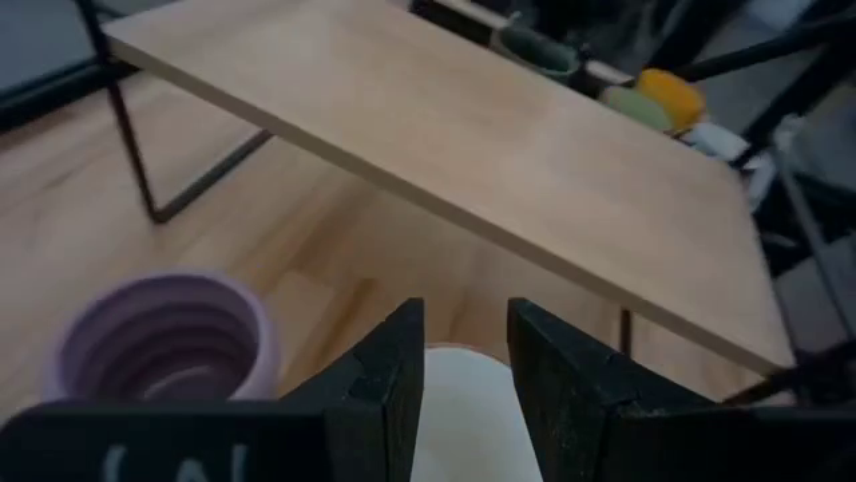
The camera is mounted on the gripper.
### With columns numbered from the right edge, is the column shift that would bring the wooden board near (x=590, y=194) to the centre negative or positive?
positive

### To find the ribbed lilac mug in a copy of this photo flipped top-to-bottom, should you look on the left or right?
left

